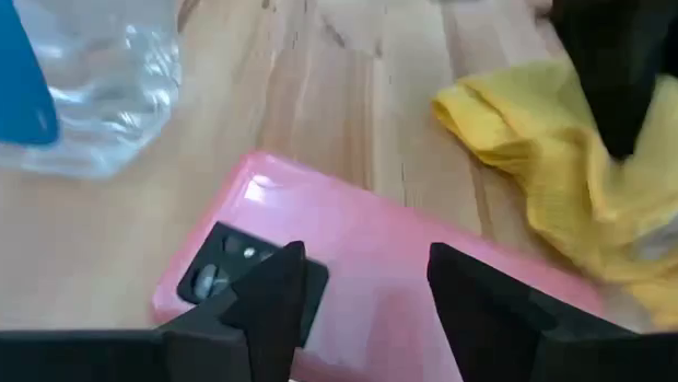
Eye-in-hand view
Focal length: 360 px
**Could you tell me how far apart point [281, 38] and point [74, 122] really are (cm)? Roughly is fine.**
Approx. 12 cm.

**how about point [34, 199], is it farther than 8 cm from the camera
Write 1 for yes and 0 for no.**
1

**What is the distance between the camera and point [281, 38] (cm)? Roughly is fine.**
Approx. 22 cm.

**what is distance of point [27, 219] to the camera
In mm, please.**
Approx. 124 mm.

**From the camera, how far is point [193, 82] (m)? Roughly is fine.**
Approx. 0.18 m.

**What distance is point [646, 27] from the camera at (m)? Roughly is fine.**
Approx. 0.14 m.

